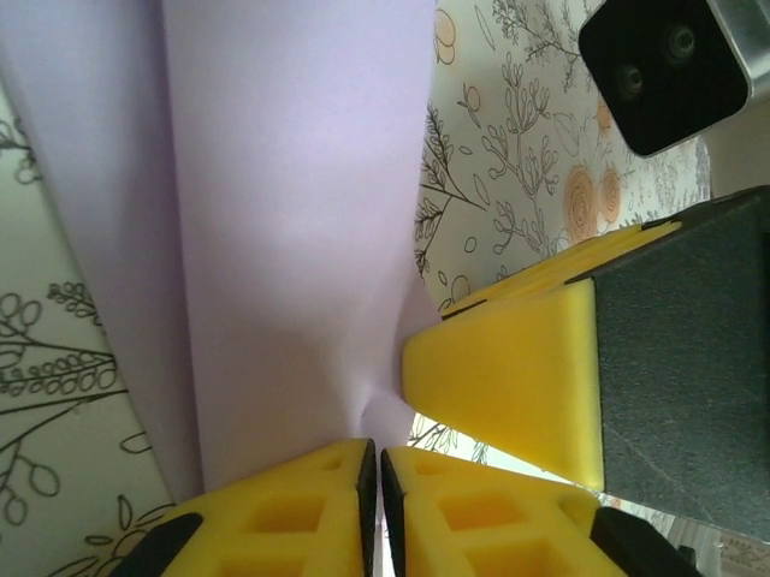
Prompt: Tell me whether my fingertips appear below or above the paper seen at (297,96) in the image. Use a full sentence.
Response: In the image, the fingertips are below the paper seen at (297,96).

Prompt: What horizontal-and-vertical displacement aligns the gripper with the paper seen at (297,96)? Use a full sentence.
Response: Depth aside, aligning with the paper seen at (297,96) needs a move of 2 cm to the left and 7 cm up.

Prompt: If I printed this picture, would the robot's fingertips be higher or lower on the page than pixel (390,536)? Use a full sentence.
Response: In the picture, the robot's fingertips appear higher than pixel (390,536).

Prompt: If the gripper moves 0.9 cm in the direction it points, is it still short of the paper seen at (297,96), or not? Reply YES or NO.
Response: YES

